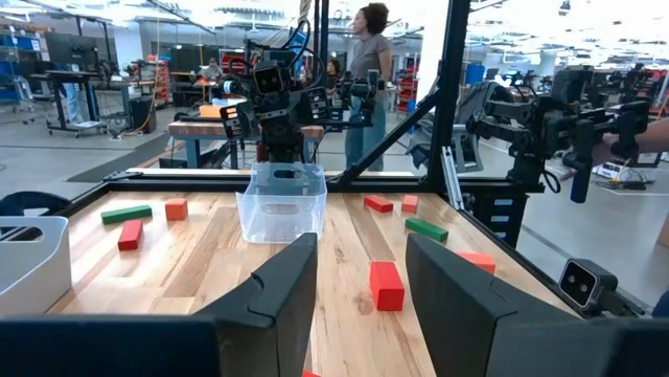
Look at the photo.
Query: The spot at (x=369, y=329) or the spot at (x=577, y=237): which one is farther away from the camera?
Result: The spot at (x=577, y=237)
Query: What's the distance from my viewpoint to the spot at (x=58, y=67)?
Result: 14.8 feet
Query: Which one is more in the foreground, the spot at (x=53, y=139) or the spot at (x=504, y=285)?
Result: The spot at (x=504, y=285)
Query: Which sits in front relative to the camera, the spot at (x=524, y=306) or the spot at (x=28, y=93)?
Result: The spot at (x=524, y=306)
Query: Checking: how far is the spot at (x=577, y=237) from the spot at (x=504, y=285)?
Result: 10.6 feet
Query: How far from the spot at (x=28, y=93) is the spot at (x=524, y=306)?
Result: 21.5 feet
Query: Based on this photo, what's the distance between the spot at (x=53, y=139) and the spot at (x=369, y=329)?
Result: 19.9 feet
